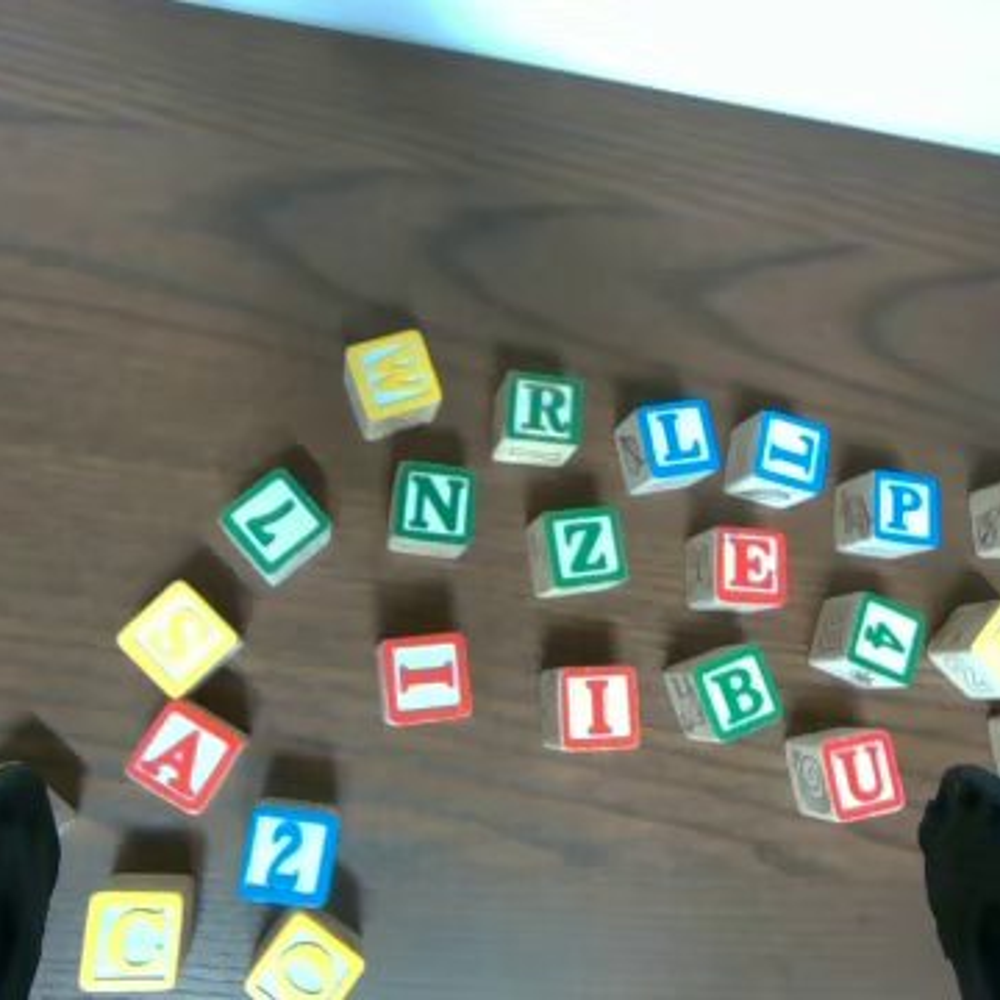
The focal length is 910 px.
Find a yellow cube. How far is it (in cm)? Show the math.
Position in the image: (176, 640)
Opposite edges: (147, 606), (209, 673)
Size in the image = sqrt((209 - 147)^2 + (673 - 606)^2) = 91 px
Physical size ≈ 3.2 cm
Distance = focal length * physical size / size in the image = 910 * 3.2 / 91 = 32.0 cm
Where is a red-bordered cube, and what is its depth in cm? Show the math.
Position in the image: (187, 751)
Opposite edges: (160, 795), (210, 714)
Size in the image = sqrt((210 - 160)^2 + (795 - 714)^2) = 95 px
Physical size ≈ 3.0 cm
Distance = focal length * physical size / size in the image = 910 * 3.0 / 95 = 28.7 cm
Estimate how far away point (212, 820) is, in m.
0.33
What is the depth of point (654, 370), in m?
0.40
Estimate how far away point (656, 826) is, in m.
0.36
